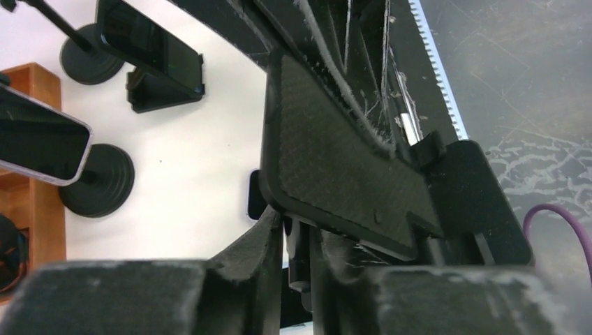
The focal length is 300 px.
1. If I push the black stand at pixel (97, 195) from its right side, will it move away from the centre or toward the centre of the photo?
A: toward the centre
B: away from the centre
B: away from the centre
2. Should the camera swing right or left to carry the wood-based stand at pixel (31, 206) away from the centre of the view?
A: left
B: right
B: right
